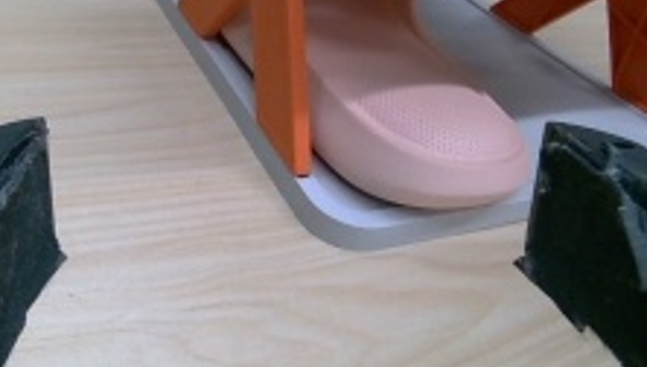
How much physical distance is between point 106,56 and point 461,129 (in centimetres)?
17.1

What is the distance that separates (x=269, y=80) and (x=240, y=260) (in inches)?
3.00

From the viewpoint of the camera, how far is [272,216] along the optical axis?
0.800ft

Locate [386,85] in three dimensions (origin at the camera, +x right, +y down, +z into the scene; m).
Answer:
(0.025, -0.040, 0.260)

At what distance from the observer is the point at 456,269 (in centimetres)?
25.3

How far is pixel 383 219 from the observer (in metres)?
0.24

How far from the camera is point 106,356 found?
17.9 centimetres

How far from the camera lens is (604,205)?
0.09 meters

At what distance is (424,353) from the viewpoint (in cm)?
21.6

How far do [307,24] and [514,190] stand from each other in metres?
0.12

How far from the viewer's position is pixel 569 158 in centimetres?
9.4

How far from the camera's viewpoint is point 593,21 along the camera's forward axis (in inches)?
21.22

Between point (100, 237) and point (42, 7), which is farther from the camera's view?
point (42, 7)

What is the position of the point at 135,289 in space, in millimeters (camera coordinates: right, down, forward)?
(-60, 34, 199)

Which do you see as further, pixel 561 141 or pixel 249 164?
pixel 249 164

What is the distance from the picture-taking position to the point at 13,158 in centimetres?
7.8

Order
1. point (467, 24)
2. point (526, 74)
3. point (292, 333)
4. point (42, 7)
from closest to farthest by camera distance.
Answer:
point (292, 333), point (42, 7), point (526, 74), point (467, 24)

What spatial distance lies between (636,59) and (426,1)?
137 millimetres

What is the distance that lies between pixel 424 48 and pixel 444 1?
0.16 metres

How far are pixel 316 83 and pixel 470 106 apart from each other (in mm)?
64

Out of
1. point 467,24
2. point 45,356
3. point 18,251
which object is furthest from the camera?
point 467,24

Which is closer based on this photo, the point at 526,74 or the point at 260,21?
the point at 260,21

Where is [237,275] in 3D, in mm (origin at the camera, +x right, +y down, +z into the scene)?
(-30, 31, 217)
